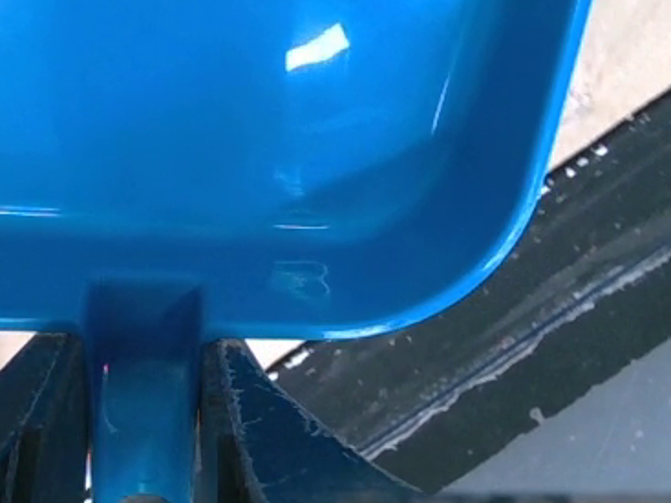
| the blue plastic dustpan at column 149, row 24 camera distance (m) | 0.122 |
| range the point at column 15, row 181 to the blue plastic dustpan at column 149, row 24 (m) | 0.037 |
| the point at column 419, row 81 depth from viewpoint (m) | 0.133 |
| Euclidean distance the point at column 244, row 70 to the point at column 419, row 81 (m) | 0.029 |
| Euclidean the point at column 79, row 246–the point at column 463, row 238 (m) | 0.065 |
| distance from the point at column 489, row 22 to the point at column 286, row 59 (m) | 0.032 |
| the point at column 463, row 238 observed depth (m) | 0.132 |
